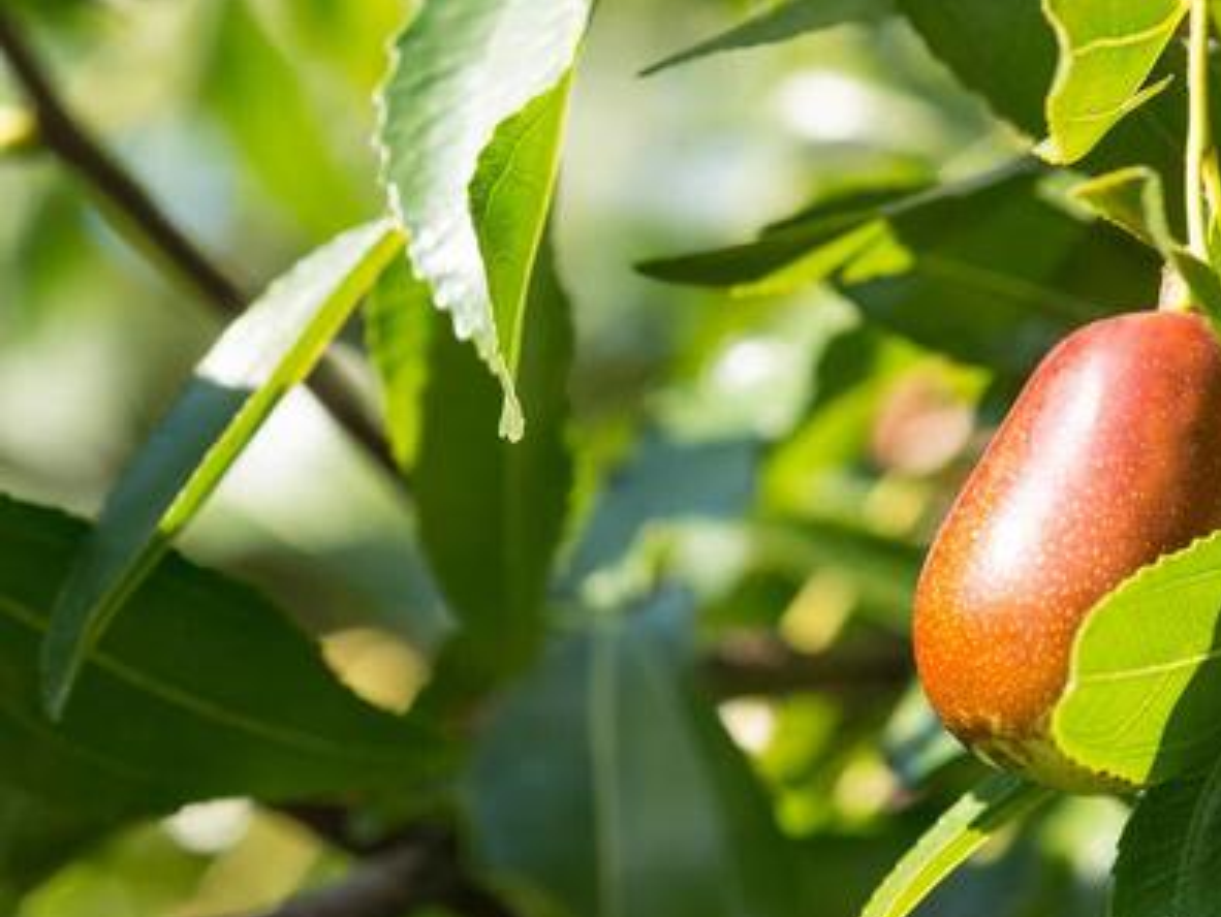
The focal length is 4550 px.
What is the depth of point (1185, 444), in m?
0.331
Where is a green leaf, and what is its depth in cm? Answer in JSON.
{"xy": [633, 847], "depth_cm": 43.9}
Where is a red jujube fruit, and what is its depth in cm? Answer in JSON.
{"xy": [1083, 518], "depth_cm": 32.9}
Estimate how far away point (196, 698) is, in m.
0.395
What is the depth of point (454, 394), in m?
0.413
